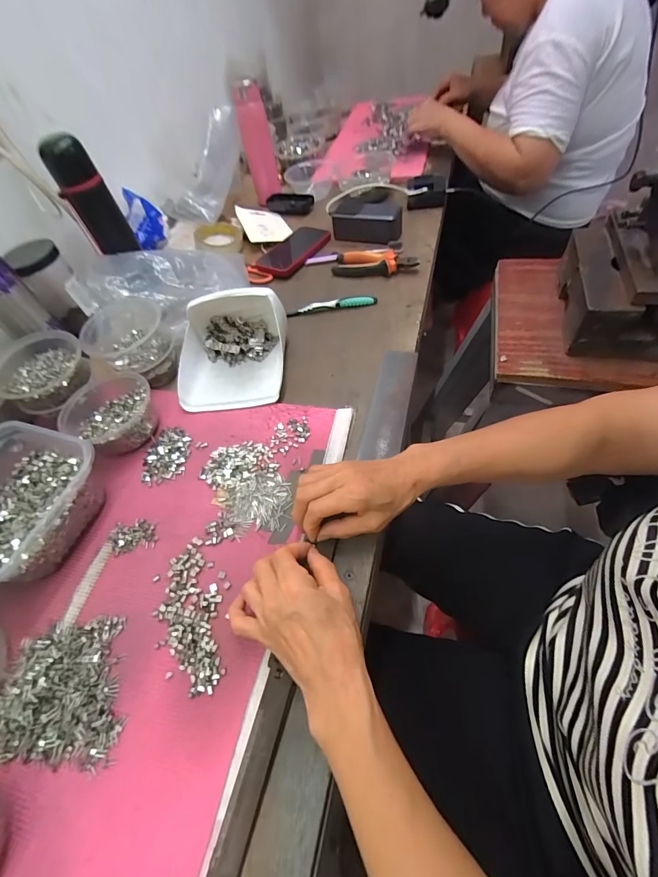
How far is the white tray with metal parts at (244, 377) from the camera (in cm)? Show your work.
Edge pixels: (233, 289), (233, 410)
True span ≈ 17.5 cm
Span in pixels = 410 - 289 = 121 px
Focal length ≈ 370 px
Depth = focal length × true span / span in pixels = 370 × 17.5 / 121 = 53.5 cm
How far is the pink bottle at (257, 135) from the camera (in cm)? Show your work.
Edge pixels: (242, 80), (271, 195)
True span ≈ 28.9 cm
Span in pixels = √((271 - 242)² + (195 - 80)²) = 119 px
Depth = focal length × true span / span in pixels = 370 × 28.9 / 119 = 89.9 cm
